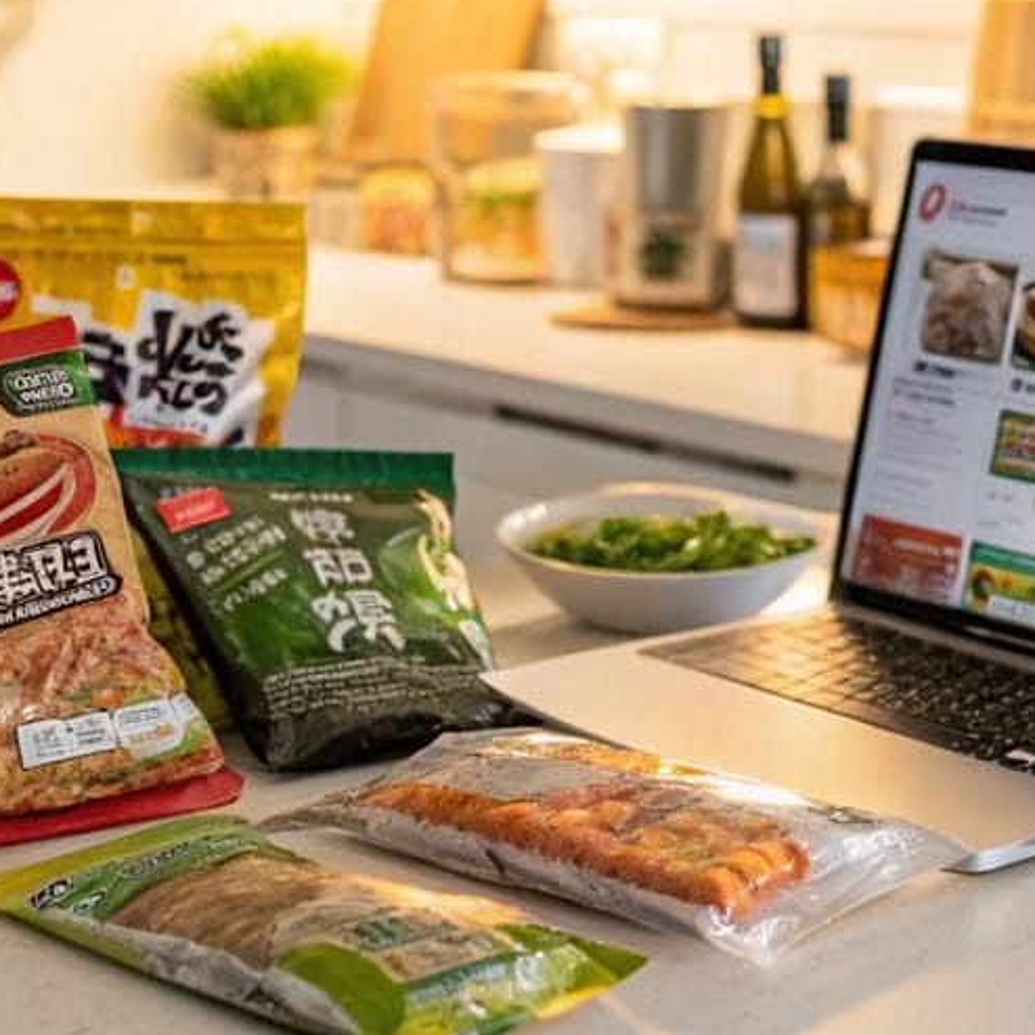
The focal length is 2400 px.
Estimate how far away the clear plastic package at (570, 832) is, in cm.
108.7
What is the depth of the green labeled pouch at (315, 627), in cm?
135.8
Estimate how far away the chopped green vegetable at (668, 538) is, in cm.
157.8
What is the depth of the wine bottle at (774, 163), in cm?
307.2
